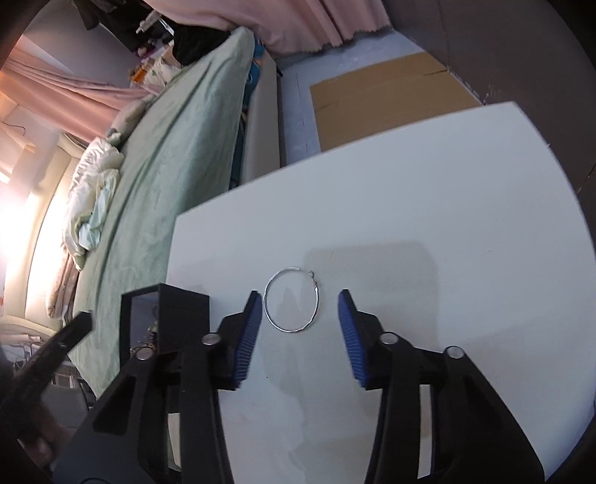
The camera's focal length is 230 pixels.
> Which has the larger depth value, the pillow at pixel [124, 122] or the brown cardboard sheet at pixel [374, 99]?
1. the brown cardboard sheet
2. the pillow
2
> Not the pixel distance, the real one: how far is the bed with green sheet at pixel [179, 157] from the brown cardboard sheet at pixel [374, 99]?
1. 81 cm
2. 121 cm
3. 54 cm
1
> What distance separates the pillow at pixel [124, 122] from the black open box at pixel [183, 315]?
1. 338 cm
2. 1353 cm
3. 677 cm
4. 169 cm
4
